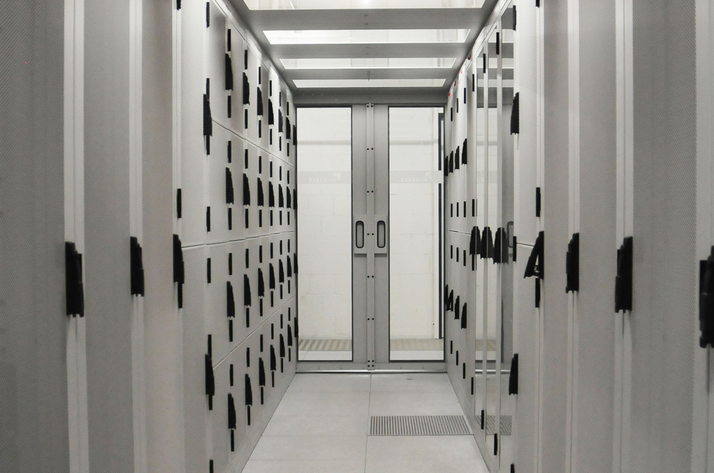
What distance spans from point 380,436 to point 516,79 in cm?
263

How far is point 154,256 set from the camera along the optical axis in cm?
220

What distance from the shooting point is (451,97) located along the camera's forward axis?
540 centimetres

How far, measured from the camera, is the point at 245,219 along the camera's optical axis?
11.9ft

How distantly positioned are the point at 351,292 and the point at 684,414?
15.8 ft

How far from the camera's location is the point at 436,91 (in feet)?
19.0

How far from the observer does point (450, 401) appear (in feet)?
16.2

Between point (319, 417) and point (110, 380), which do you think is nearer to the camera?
point (110, 380)

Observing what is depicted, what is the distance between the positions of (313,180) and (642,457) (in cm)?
482

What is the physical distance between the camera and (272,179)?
4.60 meters

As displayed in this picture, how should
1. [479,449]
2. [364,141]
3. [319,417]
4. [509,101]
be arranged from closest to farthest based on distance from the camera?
[509,101] < [479,449] < [319,417] < [364,141]

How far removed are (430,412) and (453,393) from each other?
23.3 inches

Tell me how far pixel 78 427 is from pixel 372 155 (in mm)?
4660

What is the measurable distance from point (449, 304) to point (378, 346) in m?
0.97

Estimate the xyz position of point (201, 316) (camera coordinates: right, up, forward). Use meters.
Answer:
(-0.72, -0.37, 2.70)

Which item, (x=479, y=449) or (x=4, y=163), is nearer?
(x=4, y=163)

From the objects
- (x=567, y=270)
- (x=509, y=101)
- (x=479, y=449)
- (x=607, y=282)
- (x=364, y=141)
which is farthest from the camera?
(x=364, y=141)

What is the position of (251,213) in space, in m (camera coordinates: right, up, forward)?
(-0.68, 0.15, 3.78)

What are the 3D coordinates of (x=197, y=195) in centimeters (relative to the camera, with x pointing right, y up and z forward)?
(-73, 19, 268)

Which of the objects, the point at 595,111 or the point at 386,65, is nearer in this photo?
the point at 595,111

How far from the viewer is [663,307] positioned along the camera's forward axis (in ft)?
4.36

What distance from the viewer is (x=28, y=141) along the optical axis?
1.39 m

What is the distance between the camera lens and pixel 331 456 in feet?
12.2
